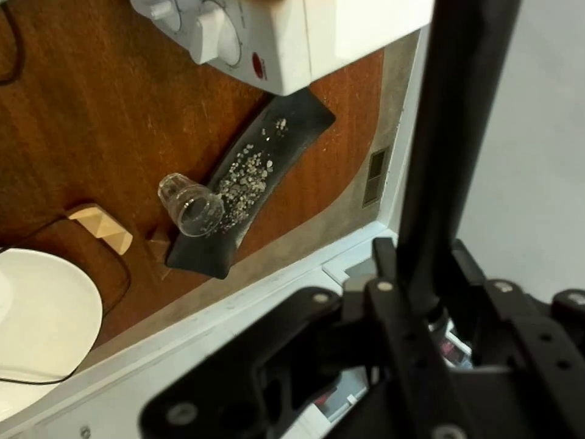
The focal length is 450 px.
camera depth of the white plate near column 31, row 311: 18.8 inches
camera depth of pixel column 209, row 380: 3.6 inches
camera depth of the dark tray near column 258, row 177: 21.7 inches
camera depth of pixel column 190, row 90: 17.6 inches
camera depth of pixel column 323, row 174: 26.3 inches
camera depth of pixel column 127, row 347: 71.9 inches
